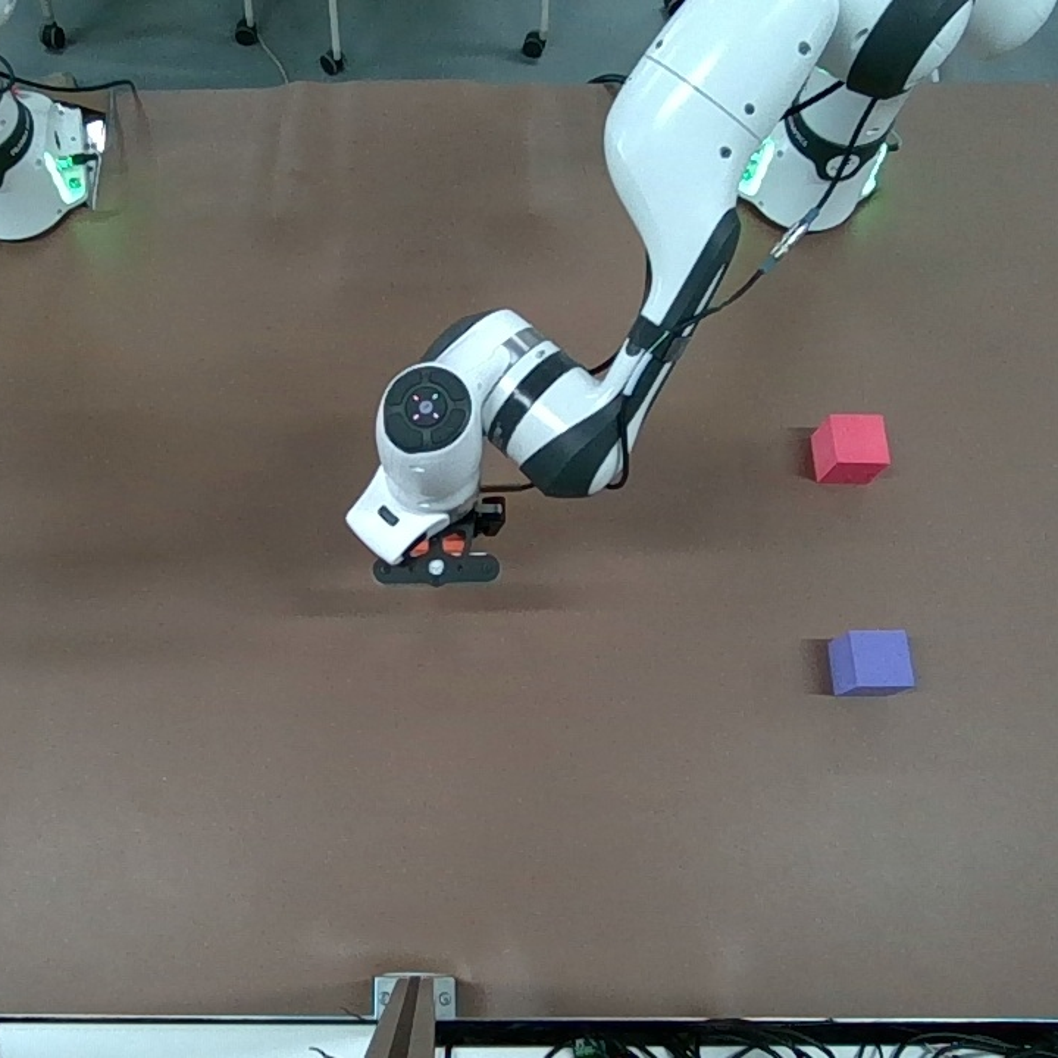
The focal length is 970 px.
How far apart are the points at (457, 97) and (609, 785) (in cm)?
94.2
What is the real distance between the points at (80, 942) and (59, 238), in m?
0.873
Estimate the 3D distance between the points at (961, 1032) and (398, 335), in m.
0.966
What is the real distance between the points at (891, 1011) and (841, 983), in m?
0.053
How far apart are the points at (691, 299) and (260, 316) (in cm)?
66.7
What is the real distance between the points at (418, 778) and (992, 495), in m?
0.754
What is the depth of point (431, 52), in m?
2.462
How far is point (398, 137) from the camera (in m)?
1.326
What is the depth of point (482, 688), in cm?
107.1
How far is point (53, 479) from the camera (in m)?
1.173
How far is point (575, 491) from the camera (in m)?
0.788
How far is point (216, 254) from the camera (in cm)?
128.4
